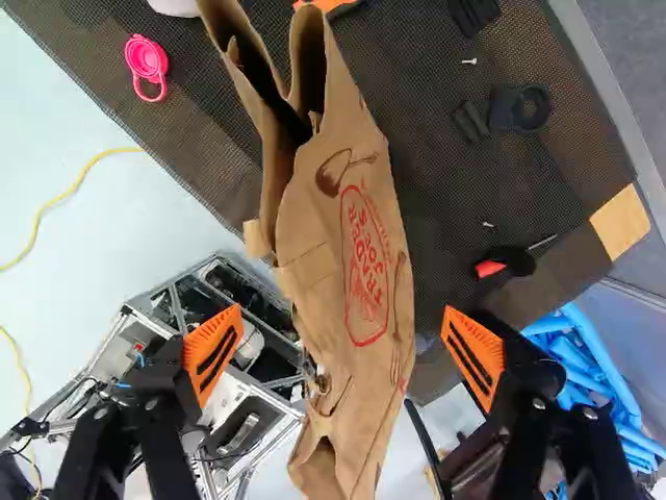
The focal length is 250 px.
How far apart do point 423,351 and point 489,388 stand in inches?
17.45

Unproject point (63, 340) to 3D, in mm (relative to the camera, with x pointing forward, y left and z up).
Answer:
(1202, 1396, -401)

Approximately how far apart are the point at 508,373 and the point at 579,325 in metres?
1.272

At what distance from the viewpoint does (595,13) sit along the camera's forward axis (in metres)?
0.347

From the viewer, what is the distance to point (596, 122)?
1.358 feet

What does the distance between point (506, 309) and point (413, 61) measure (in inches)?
19.19

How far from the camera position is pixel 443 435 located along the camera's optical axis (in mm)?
1441

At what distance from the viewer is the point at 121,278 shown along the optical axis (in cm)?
112.5

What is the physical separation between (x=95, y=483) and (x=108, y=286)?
4.784ft

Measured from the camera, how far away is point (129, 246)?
3.566ft

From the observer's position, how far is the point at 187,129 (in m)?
0.396

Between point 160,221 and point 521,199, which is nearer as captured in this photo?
point 521,199

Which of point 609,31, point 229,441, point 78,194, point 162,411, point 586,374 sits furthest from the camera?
point 586,374

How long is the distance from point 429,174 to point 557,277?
344 millimetres

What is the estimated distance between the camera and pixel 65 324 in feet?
3.869

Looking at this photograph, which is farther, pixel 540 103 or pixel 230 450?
pixel 230 450

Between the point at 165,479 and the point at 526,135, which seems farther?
the point at 526,135

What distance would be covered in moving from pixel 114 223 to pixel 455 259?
1.341 m

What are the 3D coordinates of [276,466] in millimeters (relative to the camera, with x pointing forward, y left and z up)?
(1494, 405, -1252)

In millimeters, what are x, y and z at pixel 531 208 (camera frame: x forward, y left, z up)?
(453, -346, 94)

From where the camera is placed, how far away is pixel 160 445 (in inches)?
3.50

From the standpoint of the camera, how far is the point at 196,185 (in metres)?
0.420

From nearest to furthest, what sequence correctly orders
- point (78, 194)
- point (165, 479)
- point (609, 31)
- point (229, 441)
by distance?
point (165, 479) < point (609, 31) < point (229, 441) < point (78, 194)
